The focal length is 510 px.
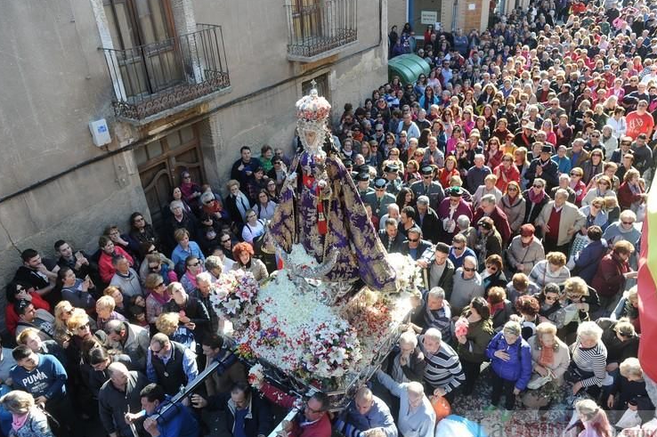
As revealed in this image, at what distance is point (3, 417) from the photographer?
465 cm

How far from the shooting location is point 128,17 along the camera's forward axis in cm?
731

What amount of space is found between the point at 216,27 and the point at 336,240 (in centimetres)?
547

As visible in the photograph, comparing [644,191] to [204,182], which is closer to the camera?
[644,191]

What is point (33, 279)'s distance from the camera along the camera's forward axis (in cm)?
618

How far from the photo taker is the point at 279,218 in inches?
177

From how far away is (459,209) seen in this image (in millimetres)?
6982

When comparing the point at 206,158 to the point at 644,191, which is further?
the point at 206,158

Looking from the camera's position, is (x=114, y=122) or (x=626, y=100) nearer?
(x=114, y=122)

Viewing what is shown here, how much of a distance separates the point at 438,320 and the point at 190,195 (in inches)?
186

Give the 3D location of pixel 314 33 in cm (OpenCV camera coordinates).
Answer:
(-30, -400, 1096)

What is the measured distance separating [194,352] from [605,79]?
37.5ft

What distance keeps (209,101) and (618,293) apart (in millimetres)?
6522

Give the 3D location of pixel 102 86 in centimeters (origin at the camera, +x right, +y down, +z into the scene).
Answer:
(-307, -179, 692)

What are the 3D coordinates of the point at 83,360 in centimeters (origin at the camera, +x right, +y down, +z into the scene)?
(-250, 145, 519)

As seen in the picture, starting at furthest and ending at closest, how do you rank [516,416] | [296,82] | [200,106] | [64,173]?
1. [296,82]
2. [200,106]
3. [64,173]
4. [516,416]

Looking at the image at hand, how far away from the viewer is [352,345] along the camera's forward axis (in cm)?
433

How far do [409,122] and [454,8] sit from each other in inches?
463

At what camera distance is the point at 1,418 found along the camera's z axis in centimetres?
465

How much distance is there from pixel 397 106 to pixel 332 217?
8297 millimetres

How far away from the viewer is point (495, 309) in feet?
17.6

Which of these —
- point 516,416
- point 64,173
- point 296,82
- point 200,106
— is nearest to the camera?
point 516,416

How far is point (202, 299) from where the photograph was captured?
5949 millimetres
